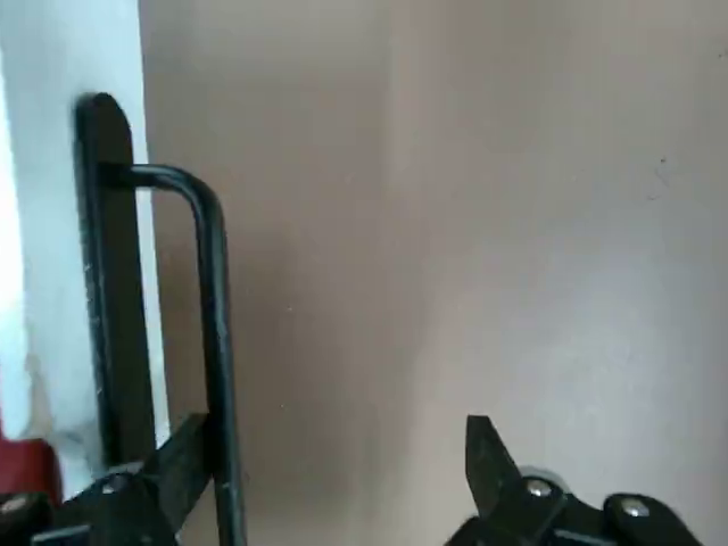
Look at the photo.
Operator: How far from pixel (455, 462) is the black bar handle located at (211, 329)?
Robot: ~24 centimetres
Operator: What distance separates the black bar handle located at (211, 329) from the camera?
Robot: ~12 centimetres
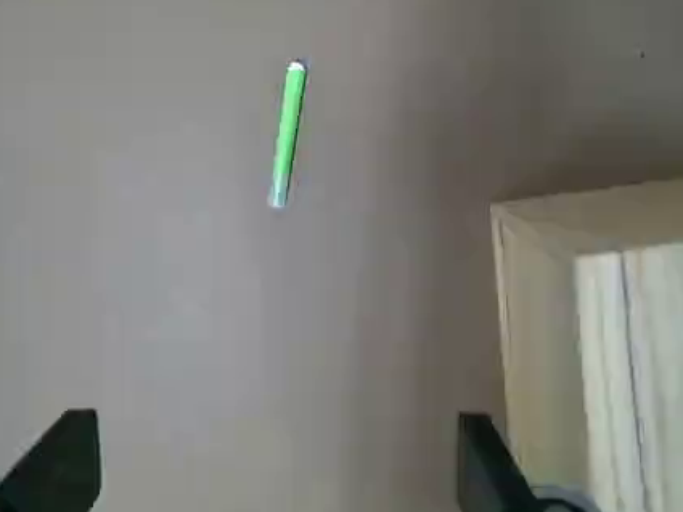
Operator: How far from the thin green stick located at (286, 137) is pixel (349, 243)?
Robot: ~12 centimetres
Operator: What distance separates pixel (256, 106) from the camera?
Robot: ~56 centimetres
